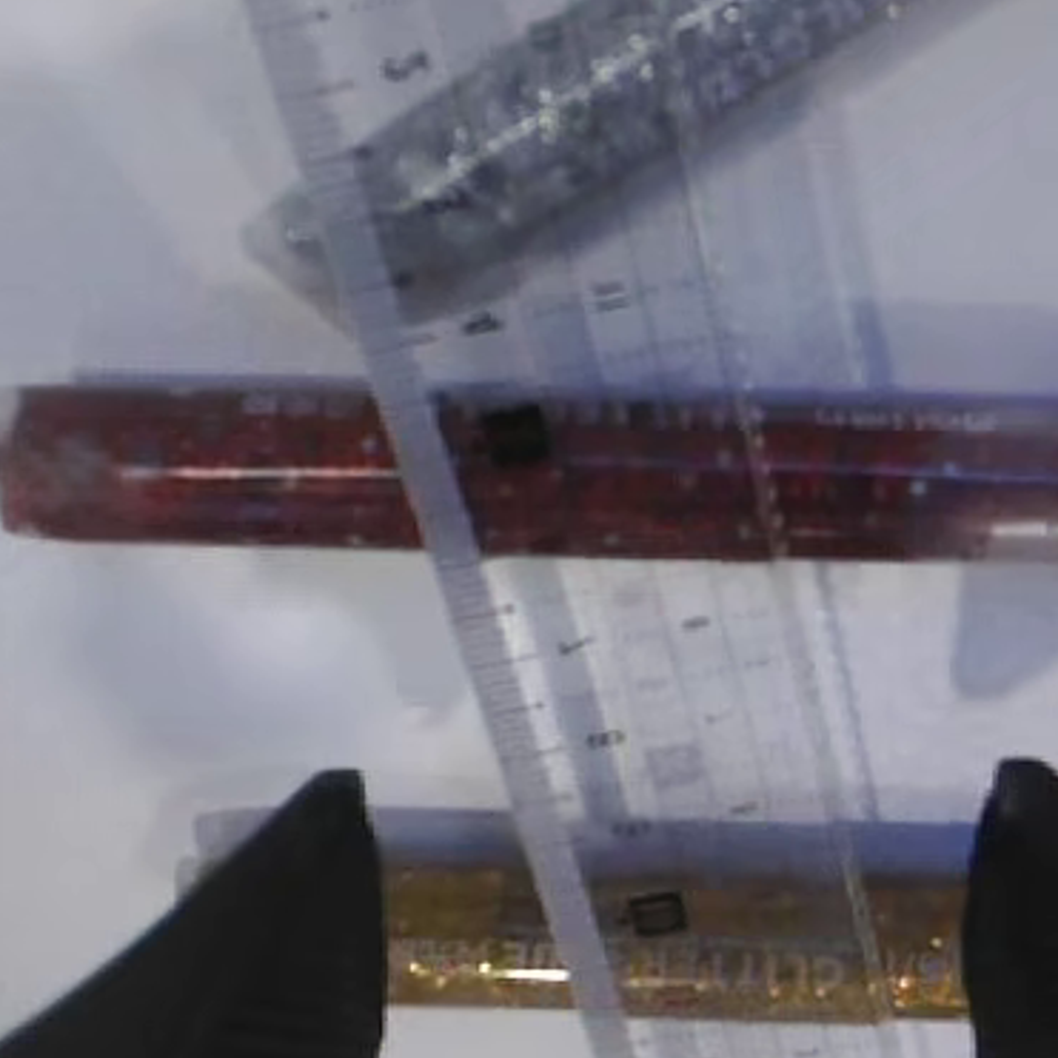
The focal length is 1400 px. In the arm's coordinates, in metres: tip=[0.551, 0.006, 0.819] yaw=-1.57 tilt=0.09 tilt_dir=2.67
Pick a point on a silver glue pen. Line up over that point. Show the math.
Silver glue pen: at (702, 41)
Where the gripper would land: (672, 681)
Gap right in the image ≈ 0.002 m
Gap up in the image ≈ 0.061 m
Image right, in the arm's axes = (cos(yaw), sin(yaw)) = (cos(-1.57), sin(-1.57)) = (0.001, -1.000)
Image up, in the arm's axes = (-sin(yaw), cos(yaw)) = (1.000, 0.001)
Move = gap right * image right + gap up * image up = 0.002 * (0.001, -1.000) + 0.061 * (1.000, 0.001) = (0.061, -0.002) m
Goal = tip + move = (0.551, 0.006) + (0.061, -0.002) = (0.612, 0.004) m
Distance to move = sqrt(0.061^2 + (-0.002)^2) = 0.061 m
Lined up to begin with (within 0.02 m)? 0.061 >= 0.02, so no
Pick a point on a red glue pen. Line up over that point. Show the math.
Red glue pen: at (702, 474)
Where the gripper would land: (672, 681)
Gap right in the image ≈ 0.003 m
Gap up in the image ≈ 0.025 m
Image right, in the arm's axes = (cos(yaw), sin(yaw)) = (cos(-1.57), sin(-1.57)) = (0.001, -1.000)
Image up, in the arm's axes = (-sin(yaw), cos(yaw)) = (1.000, 0.001)
Move = gap right * image right + gap up * image up = 0.003 * (0.001, -1.000) + 0.025 * (1.000, 0.001) = (0.025, -0.003) m
Goal = tip + move = (0.551, 0.006) + (0.025, -0.003) = (0.576, 0.003) m
Distance to move = sqrt(0.025^2 + (-0.003)^2) = 0.025 m
Lined up to begin with (within 0.02 m)? 0.025 >= 0.02, so no
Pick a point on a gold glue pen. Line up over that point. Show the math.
Gold glue pen: at (902, 953)
Where the gripper would land: (672, 681)
Gap right in the image ≈ 0.024 m
Gap up in the image ≈ -0.028 m
Image right, in the arm's axes = (cos(yaw), sin(yaw)) = (cos(-1.57), sin(-1.57)) = (0.001, -1.000)
Image up, in the arm's axes = (-sin(yaw), cos(yaw)) = (1.000, 0.001)
Move = gap right * image right + gap up * image up = 0.024 * (0.001, -1.000) + (-0.028) * (1.000, 0.001) = (-0.028, -0.024) m
Goal = tip + move = (0.551, 0.006) + (-0.028, -0.024) = (0.523, -0.018) m
Distance to move = sqrt((-0.028)^2 + (-0.024)^2) = 0.037 m
Lined up to begin with (within 0.02 m)? 0.037 >= 0.02, so no
